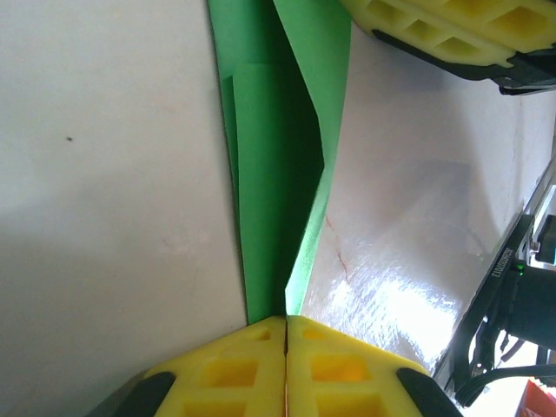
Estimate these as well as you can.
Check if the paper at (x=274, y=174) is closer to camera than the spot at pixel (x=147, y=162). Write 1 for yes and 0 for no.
0
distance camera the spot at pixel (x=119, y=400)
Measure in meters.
Around 0.067 meters
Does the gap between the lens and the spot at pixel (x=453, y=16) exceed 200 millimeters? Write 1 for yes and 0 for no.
0
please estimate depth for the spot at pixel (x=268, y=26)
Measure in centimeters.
Around 7.8 centimeters
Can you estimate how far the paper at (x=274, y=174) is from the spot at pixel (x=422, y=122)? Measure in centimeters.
Around 9.2 centimeters
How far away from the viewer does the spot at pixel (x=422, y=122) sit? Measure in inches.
Around 5.7 inches
